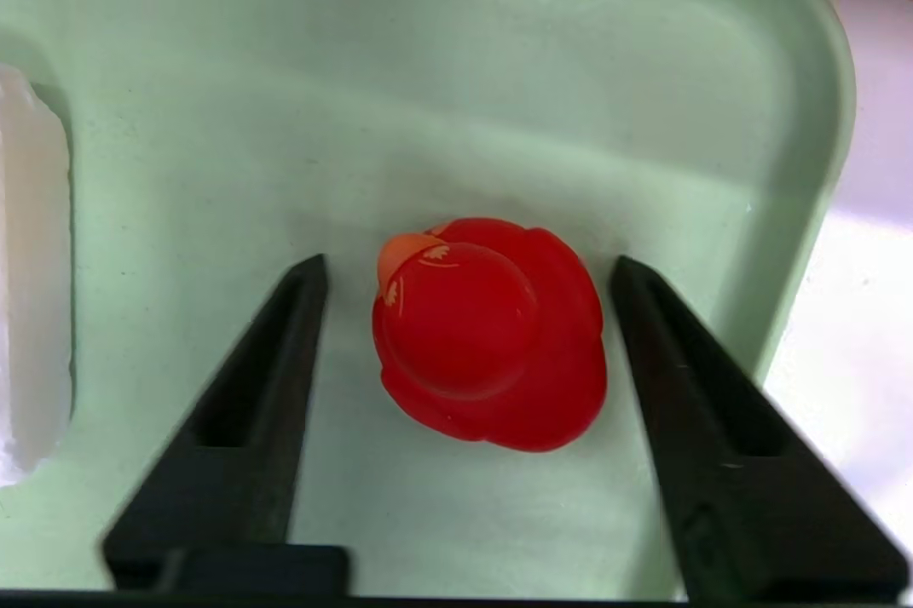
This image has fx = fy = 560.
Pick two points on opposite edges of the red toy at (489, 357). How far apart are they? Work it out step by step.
Actual size ≈ 4.6 cm
Opposite edges: (489, 219), (489, 440)
Size in the image = 440 - 219 = 221 px
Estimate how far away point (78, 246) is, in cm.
13.0
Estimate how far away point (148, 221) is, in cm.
12.9
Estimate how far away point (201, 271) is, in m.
0.131
